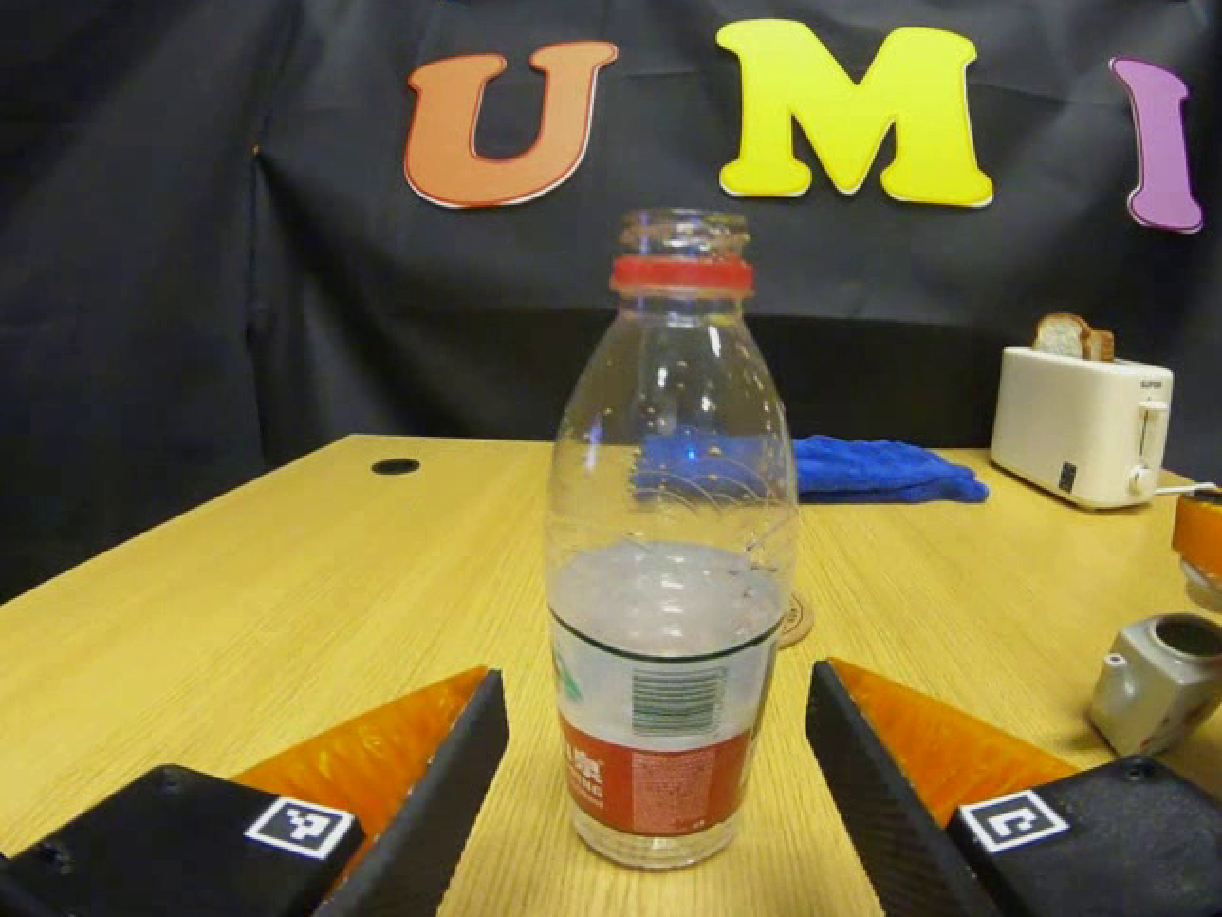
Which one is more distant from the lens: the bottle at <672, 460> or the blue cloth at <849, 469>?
The blue cloth.
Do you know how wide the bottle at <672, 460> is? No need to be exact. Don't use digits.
Five centimetres.
